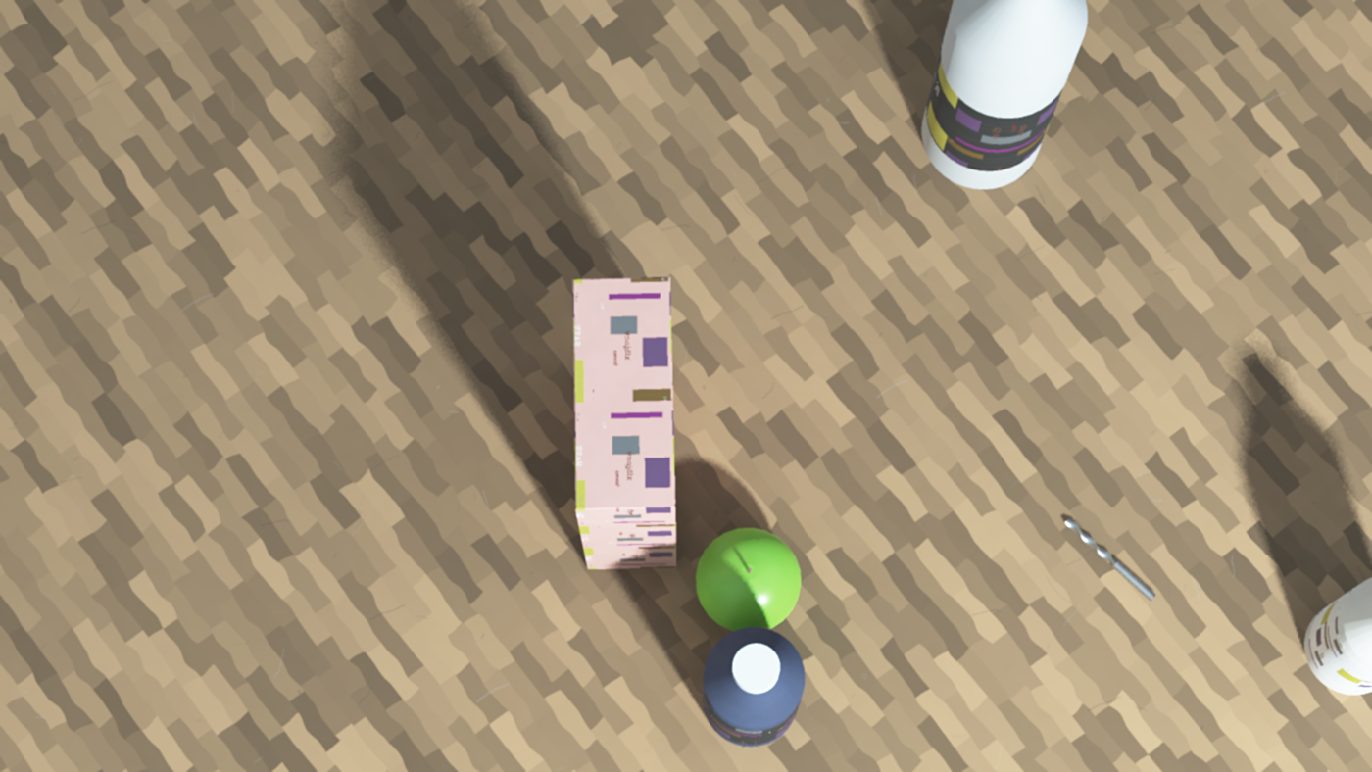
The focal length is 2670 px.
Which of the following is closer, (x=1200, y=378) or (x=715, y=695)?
(x=715, y=695)

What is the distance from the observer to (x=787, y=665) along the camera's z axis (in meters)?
1.734

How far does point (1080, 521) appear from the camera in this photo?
188.9 cm

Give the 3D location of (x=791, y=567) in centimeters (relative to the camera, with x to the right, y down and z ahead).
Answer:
(7.2, 12.5, 182.6)

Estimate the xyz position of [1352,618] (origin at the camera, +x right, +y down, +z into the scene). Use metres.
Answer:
(0.438, 0.153, 1.751)

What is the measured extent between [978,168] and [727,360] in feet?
0.741

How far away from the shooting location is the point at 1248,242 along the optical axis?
6.361 feet

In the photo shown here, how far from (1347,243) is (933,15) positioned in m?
0.346

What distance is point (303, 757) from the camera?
185.0 cm

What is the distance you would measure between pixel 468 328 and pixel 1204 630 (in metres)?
0.565

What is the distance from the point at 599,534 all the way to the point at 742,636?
11.5 centimetres

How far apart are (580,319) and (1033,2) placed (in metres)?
0.349

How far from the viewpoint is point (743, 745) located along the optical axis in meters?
1.844

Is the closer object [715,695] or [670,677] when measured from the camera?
[715,695]

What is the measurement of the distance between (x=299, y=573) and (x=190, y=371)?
169mm

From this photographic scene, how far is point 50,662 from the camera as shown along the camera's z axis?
186.5 cm

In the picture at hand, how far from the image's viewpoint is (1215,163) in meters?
1.953

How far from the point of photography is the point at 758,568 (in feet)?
5.951

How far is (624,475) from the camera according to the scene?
167.6 centimetres

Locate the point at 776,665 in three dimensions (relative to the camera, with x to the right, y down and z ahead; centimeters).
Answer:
(5.8, 17.9, 170.3)
